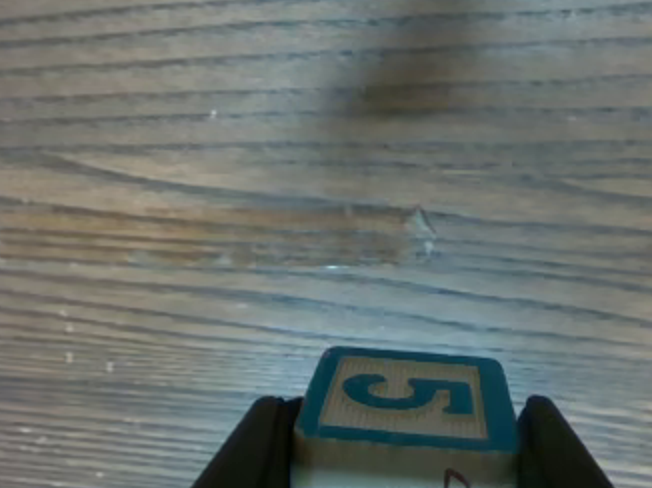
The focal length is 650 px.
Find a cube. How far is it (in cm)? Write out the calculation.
Location: (405, 463)
Opposite edges: (294, 454), (514, 463)
Size in the image = √((514 - 294)² + (463 - 454)²) = 220 px
True size ≈ 2.7 cm
Depth = focal length · true size / size in the image = 650 · 2.7 / 220 = 8.0 cm
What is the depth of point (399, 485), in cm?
7.8
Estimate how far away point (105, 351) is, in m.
0.198
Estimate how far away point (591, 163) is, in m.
0.170
